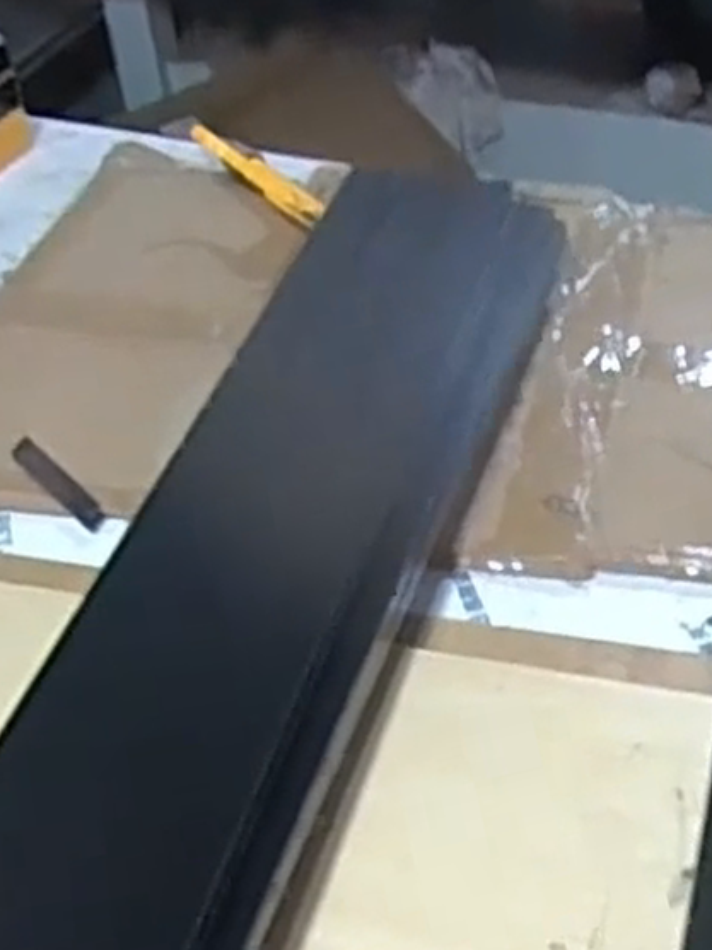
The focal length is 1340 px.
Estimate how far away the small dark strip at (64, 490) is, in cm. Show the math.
Edge pixels: (15, 444), (102, 525)
True span ~ 7.3 cm
Span in pixels = sqrt((102 - 15)**2 + (525 - 444)**2) = 119 px
Distance = focal length * true span / span in pixels = 1340 * 7.3 / 119 = 82.2 cm
